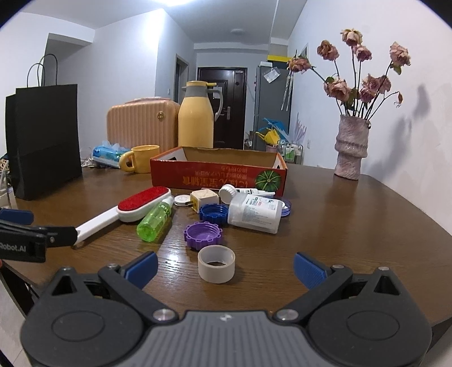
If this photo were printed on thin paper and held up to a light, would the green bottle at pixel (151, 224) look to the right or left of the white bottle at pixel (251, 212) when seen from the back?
Right.
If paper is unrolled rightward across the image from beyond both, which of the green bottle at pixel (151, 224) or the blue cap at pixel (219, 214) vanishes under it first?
The green bottle.
